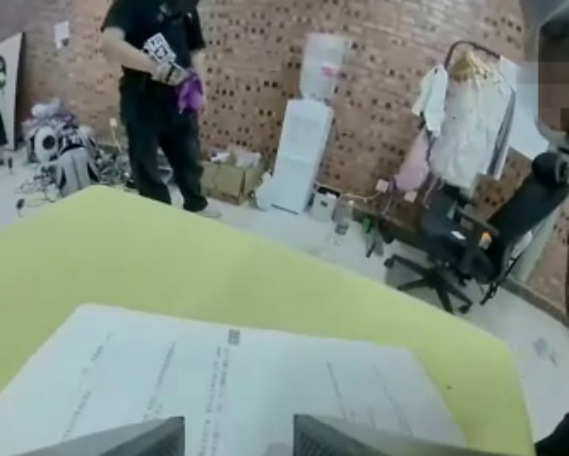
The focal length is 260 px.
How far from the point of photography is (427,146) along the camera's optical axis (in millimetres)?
1686

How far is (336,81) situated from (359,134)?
0.457 m

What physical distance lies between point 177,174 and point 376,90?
5.144ft

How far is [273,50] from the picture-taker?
6.426ft

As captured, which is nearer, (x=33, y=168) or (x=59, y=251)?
(x=59, y=251)

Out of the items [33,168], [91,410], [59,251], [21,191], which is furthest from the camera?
[33,168]

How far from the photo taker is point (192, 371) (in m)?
0.139

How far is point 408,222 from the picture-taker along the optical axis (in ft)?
7.166

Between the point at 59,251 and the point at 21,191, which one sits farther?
the point at 21,191

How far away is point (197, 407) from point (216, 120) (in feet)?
8.208

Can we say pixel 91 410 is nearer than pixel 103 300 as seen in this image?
Yes

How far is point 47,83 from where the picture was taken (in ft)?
8.204

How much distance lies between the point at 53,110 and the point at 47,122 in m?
0.225

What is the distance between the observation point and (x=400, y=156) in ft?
6.869

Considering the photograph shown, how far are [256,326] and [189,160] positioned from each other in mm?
1425

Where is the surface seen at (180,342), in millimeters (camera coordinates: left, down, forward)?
(70, 77, 156)

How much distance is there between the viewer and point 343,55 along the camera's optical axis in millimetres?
1743

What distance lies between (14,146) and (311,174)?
3.999 metres

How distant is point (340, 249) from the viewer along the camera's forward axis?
1.834 meters

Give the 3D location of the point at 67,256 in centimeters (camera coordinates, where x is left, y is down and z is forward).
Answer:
(21.1, 1.8, 20.1)

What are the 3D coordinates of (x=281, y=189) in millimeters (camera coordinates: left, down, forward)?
(17, -305, 2092)

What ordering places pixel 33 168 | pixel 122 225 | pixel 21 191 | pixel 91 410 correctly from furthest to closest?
pixel 33 168, pixel 21 191, pixel 122 225, pixel 91 410

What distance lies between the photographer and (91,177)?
1.665 metres
